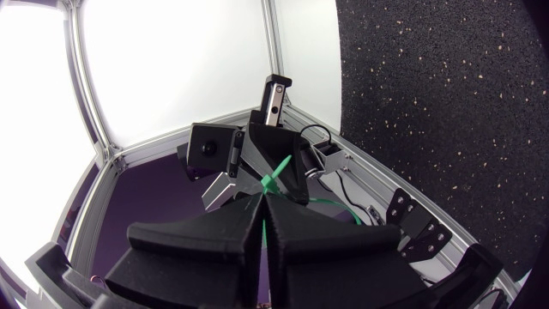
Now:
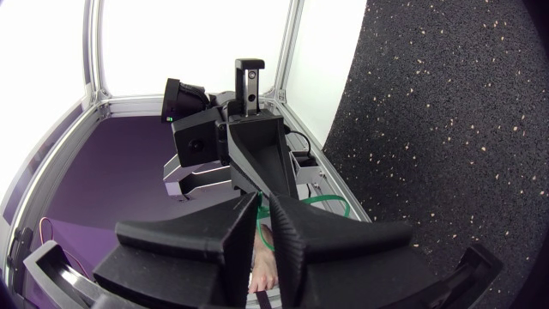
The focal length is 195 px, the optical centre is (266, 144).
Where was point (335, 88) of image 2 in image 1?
[333, 74]
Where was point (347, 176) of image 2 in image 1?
[371, 149]
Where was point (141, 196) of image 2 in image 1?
hidden
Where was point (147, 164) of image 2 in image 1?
[175, 204]
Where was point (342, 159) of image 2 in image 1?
[361, 135]
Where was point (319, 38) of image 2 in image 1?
[301, 33]
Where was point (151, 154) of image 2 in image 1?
[175, 195]
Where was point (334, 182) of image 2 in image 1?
[361, 159]
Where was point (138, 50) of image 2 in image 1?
[135, 97]
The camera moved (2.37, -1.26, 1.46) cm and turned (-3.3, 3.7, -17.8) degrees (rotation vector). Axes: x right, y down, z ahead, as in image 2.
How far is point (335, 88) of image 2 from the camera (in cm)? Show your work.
Match in image 1: (333, 74)
Lens distortion: too large to triangulate
Depth ~ 45.0 cm
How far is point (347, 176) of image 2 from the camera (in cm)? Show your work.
Match in image 1: (371, 149)
Lens distortion: too large to triangulate
Depth ~ 39.7 cm
